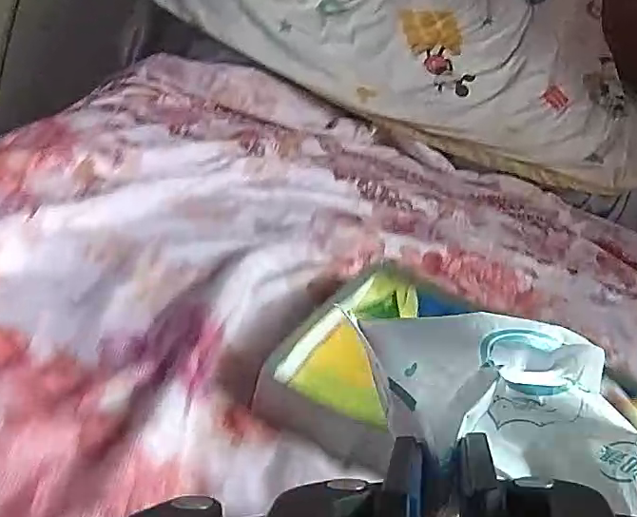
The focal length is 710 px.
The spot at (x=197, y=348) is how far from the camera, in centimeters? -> about 46.2 cm
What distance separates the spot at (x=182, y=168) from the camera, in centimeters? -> about 80.0 cm
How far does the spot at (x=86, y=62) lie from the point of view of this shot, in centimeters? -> about 153.8 cm
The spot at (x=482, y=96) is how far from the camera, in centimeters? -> about 118.9 cm
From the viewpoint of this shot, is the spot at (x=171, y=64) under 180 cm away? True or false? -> true
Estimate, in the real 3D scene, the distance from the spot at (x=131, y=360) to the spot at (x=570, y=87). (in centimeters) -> about 103.6 cm
